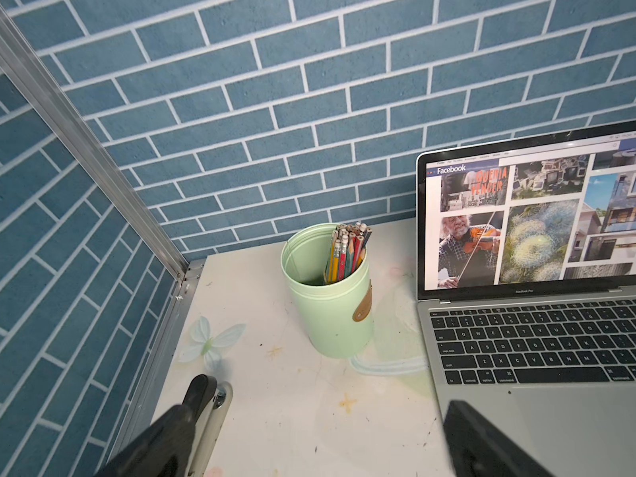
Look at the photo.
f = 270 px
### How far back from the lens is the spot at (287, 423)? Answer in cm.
About 33.4 centimeters.

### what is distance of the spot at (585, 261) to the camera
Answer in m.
About 0.357 meters.

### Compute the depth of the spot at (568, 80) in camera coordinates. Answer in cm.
About 42.8 centimeters.

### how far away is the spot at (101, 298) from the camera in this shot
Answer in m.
About 0.439 meters.

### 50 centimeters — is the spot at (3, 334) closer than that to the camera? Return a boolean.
True

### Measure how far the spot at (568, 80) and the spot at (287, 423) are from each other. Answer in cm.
About 62.9 centimeters.

